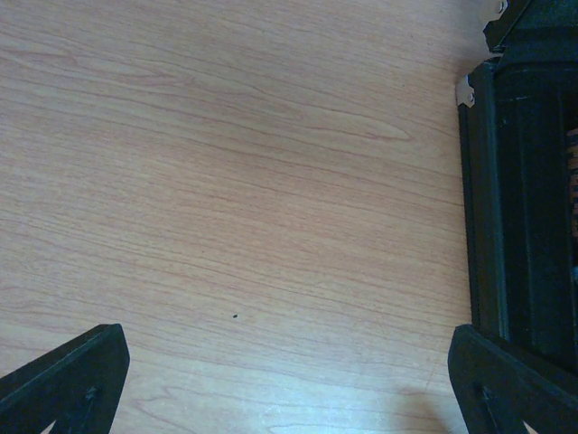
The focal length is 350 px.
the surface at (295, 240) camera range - 8.9 inches.
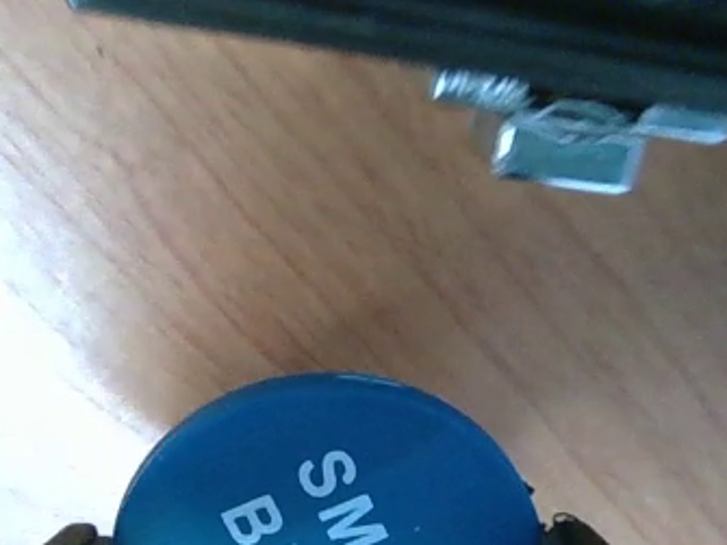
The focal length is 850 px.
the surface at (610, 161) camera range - 3.1 inches.
